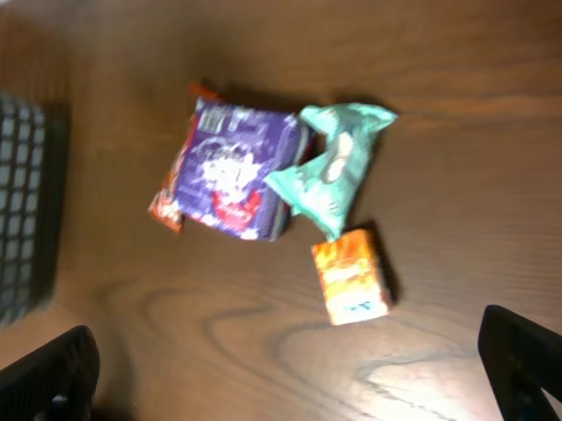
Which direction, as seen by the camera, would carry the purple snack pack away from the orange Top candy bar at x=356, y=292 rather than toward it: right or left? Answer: Left
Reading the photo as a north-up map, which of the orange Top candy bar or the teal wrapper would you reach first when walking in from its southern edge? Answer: The orange Top candy bar
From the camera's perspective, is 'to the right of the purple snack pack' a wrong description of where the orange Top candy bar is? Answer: No
